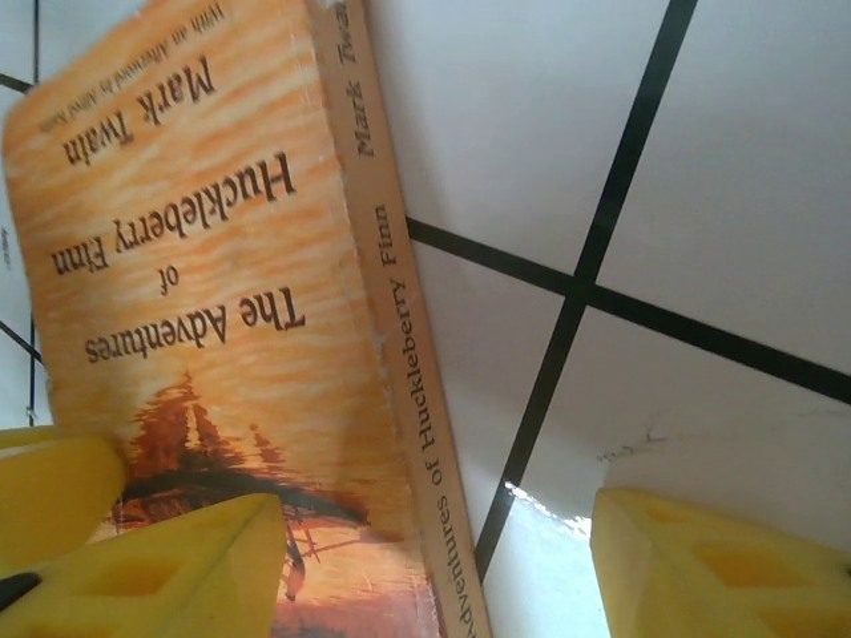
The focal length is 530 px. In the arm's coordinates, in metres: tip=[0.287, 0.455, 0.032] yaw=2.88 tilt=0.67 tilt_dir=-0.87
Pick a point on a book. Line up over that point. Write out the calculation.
Book: at (205, 198)
Where the gripper would land: (457, 503)
Gap right in the image ~ -0.050 m
Gap up in the image ~ 0.059 m
Image right, in the arm's axes = (cos(yaw), sin(yaw)) = (cos(2.88), sin(2.88)) = (-0.966, 0.259)
Image up, in the arm's axes = (-sin(yaw), cos(yaw)) = (-0.259, -0.966)
Move = gap right * image right + gap up * image up = -0.050 * (-0.966, 0.259) + 0.059 * (-0.259, -0.966) = (0.033, -0.070) m
New position = tip + move = (0.287, 0.455) + (0.033, -0.070) = (0.320, 0.385) m
Distance to move = sqrt(0.033**2 + (-0.070)**2) = 0.077 m
Lined up before the move (within 0.02 m)? 0.077 >= 0.02, so no
